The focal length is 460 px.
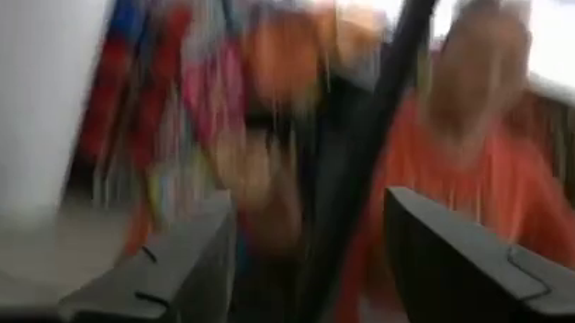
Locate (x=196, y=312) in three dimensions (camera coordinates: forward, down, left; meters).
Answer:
(0.075, 0.025, 0.015)

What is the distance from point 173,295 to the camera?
0.204 feet

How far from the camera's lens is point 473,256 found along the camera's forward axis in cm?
7.4

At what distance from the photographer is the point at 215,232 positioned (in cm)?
8.4

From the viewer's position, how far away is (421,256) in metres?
0.09

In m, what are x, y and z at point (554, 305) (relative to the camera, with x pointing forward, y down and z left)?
(0.060, 0.018, -0.034)

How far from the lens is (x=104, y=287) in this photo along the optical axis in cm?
6.2

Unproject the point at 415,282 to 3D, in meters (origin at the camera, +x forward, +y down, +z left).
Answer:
(0.091, 0.023, -0.025)

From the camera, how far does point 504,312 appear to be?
65 mm

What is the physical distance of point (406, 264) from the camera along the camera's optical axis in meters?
0.09

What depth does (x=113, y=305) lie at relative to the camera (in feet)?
0.18

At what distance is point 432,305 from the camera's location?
8.5cm
